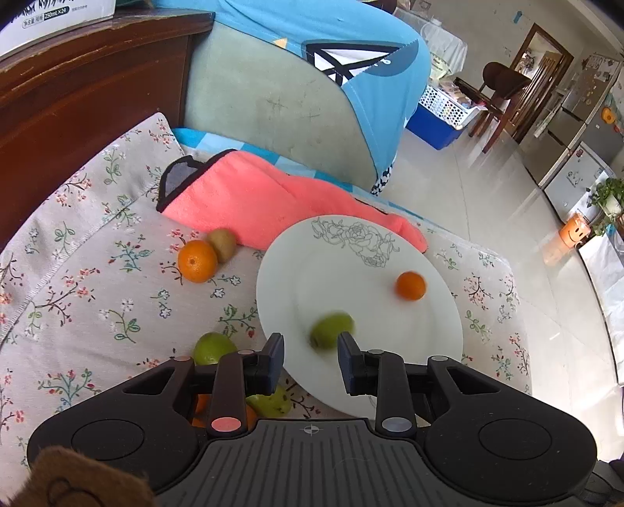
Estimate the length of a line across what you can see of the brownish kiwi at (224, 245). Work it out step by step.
Real size ~ 2.8 cm
Endpoints: (215, 229), (232, 257)
Size in pixels = sqrt((232 - 215)**2 + (257 - 229)**2) = 33 px
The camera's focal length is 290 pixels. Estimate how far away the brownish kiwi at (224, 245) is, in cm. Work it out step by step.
Depth = focal length * real size / size in pixels = 290 * 2.8 / 33 = 24.6 cm
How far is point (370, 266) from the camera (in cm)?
29.1
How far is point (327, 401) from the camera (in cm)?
18.6
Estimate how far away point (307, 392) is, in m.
0.20
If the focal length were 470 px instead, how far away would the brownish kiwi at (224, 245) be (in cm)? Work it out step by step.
Depth = focal length * real size / size in pixels = 470 * 2.8 / 33 = 39.9 cm
